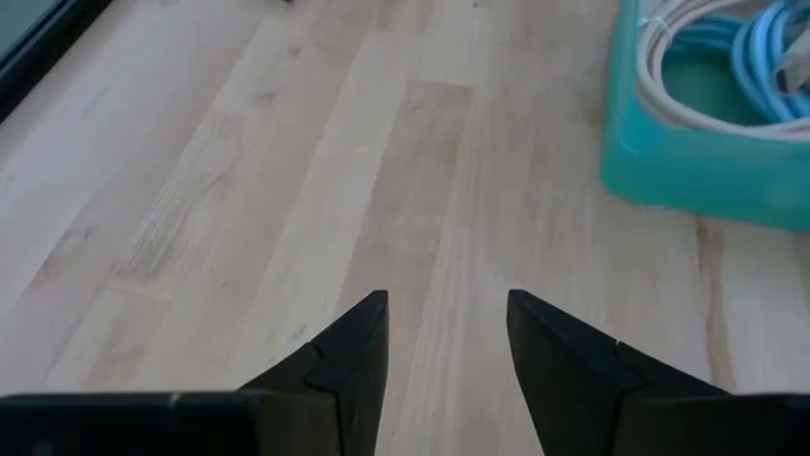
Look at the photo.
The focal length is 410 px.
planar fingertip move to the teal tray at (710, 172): right: 14.3 cm / up: 1.3 cm
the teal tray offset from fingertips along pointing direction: 10.8 cm
